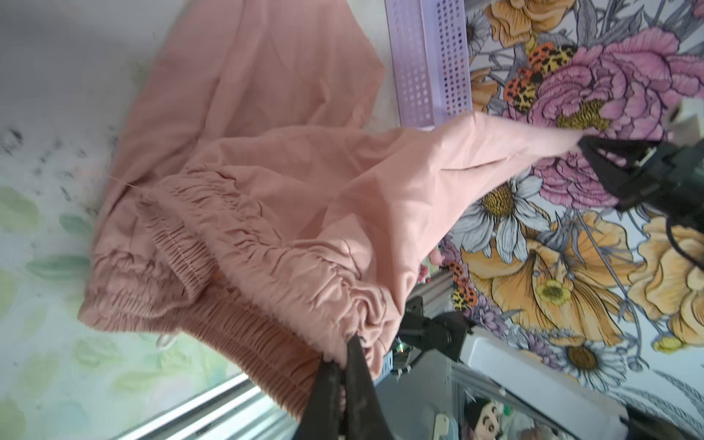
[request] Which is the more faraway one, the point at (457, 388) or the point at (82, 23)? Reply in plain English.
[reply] The farther one is the point at (457, 388).
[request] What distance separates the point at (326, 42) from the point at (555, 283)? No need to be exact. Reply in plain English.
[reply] Best guess: 73 cm.
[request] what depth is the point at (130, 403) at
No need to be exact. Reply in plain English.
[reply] Roughly 23 cm from the viewpoint.
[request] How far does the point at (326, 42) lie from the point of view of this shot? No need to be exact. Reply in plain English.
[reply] Somewhere near 39 cm.
